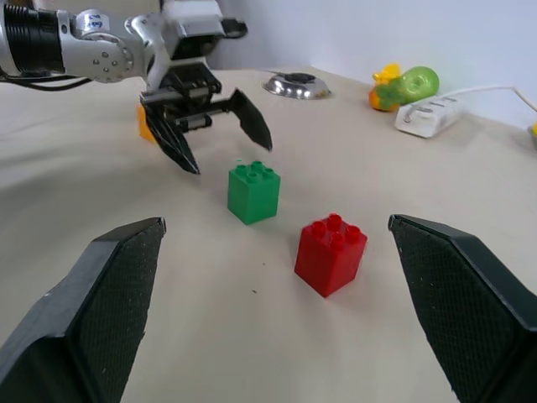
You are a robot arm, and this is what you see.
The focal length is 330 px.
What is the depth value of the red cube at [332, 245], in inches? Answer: It's about 8 inches away.
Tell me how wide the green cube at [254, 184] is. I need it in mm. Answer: That'd be about 44 millimeters.
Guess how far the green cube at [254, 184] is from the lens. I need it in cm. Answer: Roughly 26 centimeters.
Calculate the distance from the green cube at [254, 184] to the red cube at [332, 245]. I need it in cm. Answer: Roughly 9 centimeters in a straight line.
